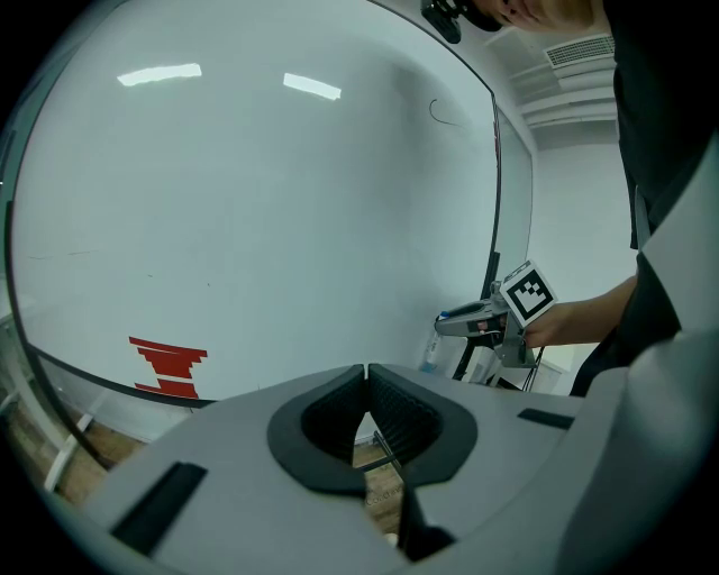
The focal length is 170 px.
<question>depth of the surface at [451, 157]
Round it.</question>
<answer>The surface at [451, 157] sits about 10 inches away.</answer>
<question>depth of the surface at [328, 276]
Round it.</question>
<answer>The surface at [328, 276] sits about 9 inches away.</answer>
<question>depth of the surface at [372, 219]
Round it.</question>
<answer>The surface at [372, 219] sits about 9 inches away.</answer>
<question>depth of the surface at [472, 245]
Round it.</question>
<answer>The surface at [472, 245] sits about 13 inches away.</answer>
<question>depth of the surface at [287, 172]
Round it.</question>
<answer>The surface at [287, 172] sits about 7 inches away.</answer>
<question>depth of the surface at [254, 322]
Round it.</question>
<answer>The surface at [254, 322] sits about 7 inches away.</answer>
